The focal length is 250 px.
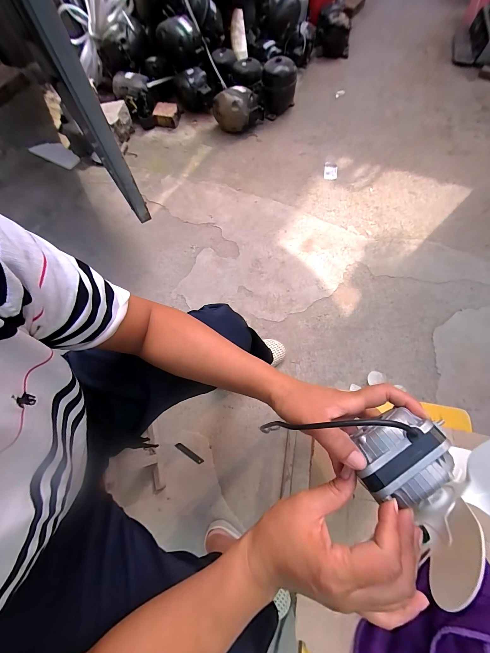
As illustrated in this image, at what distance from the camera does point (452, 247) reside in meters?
1.023

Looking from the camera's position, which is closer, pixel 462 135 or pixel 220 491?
pixel 220 491

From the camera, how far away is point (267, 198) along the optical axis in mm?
1145

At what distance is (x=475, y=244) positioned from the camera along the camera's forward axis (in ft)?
3.340

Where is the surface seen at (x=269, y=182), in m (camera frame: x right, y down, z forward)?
(0.115, -0.666, 1.169)

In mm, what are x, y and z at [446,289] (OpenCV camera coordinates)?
(756, -140, 948)

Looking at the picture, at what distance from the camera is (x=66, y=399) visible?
0.267m

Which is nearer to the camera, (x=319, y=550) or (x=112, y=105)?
(x=319, y=550)

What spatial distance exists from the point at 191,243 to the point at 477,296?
111.2 centimetres

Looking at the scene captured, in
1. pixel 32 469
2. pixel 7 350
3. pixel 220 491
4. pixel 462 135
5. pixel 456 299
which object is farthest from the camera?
pixel 462 135

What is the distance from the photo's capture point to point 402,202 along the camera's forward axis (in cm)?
111.7

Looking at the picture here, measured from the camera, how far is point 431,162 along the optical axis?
1.164m

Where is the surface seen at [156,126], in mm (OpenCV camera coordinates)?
(-451, -1020, 1292)

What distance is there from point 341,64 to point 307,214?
1097 millimetres

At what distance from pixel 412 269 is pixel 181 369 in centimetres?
102.7

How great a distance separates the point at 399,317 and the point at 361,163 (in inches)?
31.10

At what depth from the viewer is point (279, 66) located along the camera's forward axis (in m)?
1.189

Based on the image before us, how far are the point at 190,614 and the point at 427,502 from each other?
0.232 metres

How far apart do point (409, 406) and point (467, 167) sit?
1.473 metres

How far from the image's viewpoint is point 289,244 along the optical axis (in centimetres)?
105.1

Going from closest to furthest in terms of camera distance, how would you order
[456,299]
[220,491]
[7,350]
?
1. [7,350]
2. [220,491]
3. [456,299]

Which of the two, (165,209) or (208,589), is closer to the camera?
(208,589)

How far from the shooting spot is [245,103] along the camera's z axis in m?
1.138
